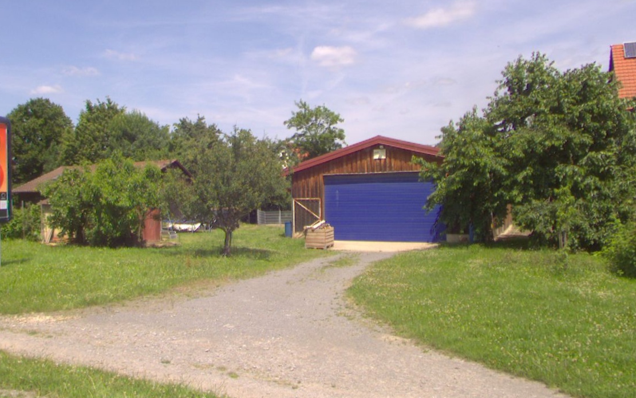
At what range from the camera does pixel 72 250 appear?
19633 mm

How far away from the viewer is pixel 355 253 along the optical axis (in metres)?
24.1

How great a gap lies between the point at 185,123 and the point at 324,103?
621 inches

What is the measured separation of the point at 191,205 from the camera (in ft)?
59.2

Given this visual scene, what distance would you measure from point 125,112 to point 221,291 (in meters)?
42.3

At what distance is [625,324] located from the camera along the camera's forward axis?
8.59 meters

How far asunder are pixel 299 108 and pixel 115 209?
43904 mm

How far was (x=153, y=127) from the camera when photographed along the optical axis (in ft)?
176

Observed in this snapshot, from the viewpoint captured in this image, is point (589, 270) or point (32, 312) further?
point (589, 270)

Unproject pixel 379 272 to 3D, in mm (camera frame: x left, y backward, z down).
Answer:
(-1573, -15285, 1874)

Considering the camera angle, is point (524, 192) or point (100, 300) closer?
point (100, 300)

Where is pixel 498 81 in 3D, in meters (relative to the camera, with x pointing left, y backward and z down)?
(-6.81, -23.02, -4.32)

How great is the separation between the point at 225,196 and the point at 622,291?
35.3 feet

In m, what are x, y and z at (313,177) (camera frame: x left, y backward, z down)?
(0.32, -29.43, -1.07)

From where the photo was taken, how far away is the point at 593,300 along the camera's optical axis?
10.6 meters

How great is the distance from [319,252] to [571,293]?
13.7m

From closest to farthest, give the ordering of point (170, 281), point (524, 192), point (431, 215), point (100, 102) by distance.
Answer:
point (170, 281) < point (524, 192) < point (431, 215) < point (100, 102)

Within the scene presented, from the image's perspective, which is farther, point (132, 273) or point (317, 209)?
point (317, 209)

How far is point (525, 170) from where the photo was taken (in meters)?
23.3

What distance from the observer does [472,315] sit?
9.17 meters

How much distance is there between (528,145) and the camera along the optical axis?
20.5m

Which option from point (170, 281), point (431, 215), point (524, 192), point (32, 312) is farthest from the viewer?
point (431, 215)

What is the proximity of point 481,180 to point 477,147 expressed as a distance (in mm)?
1145
